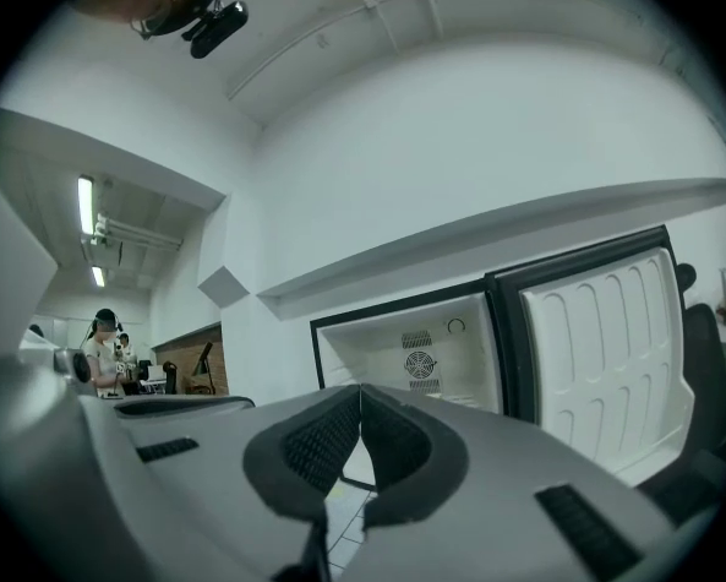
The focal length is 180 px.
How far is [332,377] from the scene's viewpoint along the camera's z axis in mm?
430

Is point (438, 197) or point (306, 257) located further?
point (306, 257)

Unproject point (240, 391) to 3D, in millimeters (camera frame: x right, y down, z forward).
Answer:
(-689, 561, 846)

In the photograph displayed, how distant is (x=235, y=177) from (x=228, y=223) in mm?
456

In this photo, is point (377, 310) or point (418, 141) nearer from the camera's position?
point (377, 310)

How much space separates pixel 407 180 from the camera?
615mm

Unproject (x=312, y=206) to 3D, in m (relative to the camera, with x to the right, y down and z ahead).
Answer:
(-0.230, -0.389, 0.794)

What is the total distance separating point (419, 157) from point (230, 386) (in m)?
1.50

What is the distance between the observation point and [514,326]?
0.20 meters

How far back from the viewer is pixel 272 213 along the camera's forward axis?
0.93 m

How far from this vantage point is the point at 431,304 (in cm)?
32.0

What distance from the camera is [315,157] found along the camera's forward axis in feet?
2.79

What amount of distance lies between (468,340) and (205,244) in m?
1.43

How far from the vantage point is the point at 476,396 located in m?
0.41

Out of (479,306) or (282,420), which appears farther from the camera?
(479,306)

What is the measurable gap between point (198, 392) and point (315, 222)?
77.45 inches

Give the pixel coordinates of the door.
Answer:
(600,342)

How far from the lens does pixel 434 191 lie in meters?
0.57
